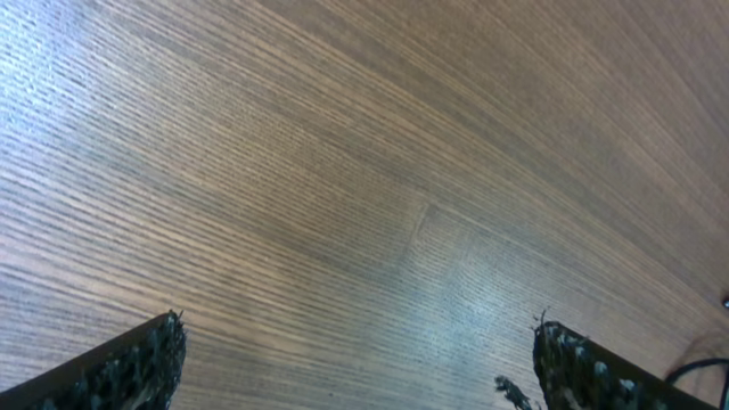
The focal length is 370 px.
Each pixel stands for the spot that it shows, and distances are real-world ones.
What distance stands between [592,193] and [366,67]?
183 mm

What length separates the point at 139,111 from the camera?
0.141 m

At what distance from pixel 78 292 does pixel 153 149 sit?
60mm

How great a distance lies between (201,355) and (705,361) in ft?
1.387

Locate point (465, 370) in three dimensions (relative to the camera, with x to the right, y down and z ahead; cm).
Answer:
(5.9, 9.7, 21.7)

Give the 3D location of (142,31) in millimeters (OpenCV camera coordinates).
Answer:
(-85, -67, 139)

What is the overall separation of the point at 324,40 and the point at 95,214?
4.66 inches

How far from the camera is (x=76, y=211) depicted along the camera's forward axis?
0.135m

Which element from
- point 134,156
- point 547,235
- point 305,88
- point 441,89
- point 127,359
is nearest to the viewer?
point 127,359

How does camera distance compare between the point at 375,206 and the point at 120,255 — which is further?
the point at 375,206

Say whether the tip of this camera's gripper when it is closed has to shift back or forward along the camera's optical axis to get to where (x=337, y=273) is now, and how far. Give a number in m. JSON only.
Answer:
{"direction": "forward", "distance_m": 0.084}

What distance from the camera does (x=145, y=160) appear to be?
0.143m

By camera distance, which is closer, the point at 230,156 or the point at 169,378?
the point at 169,378

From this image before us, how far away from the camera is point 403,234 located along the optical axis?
19.3cm

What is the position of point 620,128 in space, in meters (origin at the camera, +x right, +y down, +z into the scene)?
(0.182, -0.056, 0.261)

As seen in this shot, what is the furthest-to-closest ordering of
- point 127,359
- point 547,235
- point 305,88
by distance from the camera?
point 547,235
point 305,88
point 127,359

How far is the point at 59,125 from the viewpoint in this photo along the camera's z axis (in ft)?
0.430

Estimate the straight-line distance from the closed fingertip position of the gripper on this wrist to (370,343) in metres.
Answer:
0.101

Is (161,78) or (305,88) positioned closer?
(161,78)

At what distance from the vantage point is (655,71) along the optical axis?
0.274 meters

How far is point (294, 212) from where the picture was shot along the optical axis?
0.168 m

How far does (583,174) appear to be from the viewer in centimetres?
24.8

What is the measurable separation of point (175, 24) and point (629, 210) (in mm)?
308

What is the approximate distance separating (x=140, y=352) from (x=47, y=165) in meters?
0.096

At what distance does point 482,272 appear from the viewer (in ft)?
0.711

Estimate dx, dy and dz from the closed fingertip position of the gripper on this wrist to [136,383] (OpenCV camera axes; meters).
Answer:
(-0.048, 0.004, -0.018)

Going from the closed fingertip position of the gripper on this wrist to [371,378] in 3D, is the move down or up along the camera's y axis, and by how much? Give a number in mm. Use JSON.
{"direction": "down", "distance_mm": 56}
